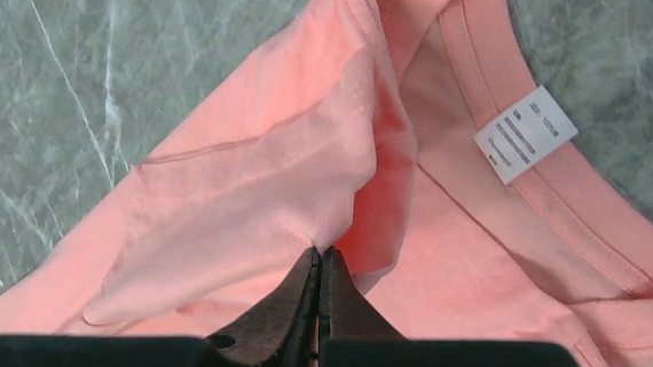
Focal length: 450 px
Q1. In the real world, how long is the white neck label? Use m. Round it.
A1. 0.03

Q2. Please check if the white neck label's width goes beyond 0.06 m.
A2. No.

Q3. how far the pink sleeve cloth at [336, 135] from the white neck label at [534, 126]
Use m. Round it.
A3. 0.08

